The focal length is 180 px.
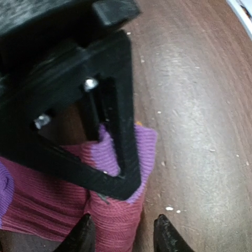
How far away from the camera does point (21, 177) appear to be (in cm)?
11.3

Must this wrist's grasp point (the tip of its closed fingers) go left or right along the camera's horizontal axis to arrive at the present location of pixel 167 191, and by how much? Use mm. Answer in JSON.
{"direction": "right", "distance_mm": 30}

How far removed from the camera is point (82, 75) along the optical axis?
2.33 inches

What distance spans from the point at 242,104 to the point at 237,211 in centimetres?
8.4

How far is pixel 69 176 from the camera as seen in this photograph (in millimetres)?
69

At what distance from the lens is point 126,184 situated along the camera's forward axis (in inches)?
3.55

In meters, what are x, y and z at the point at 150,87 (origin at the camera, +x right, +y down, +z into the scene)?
(0.018, -0.028, 0.127)

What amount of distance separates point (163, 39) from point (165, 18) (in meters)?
0.026

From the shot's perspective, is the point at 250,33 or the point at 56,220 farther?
the point at 250,33

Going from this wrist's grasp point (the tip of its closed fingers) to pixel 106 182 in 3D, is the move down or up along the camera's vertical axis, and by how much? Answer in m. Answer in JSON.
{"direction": "up", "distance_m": 0.029}

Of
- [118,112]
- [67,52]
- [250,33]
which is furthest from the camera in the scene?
[250,33]

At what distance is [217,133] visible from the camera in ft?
0.389

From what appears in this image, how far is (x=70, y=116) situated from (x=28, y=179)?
57 mm

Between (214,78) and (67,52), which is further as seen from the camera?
(214,78)

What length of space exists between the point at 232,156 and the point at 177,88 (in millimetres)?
66

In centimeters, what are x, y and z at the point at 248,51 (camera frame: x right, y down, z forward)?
(11.5, -7.1, 12.9)

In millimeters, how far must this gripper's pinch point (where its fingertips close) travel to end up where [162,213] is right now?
34

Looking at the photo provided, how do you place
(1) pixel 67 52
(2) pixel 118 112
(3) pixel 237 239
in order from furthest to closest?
(3) pixel 237 239, (2) pixel 118 112, (1) pixel 67 52

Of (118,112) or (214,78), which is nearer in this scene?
(118,112)

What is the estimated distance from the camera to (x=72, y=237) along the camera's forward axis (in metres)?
0.065

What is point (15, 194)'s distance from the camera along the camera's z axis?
0.113 m

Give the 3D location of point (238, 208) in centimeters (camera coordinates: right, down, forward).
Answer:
(8.7, 6.2, 10.7)

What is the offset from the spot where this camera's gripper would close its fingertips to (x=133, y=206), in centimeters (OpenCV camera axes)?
(0.5, -0.9, 0.4)

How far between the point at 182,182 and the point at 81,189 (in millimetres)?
68

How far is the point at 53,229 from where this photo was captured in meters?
0.103

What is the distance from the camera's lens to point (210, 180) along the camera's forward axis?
0.371ft
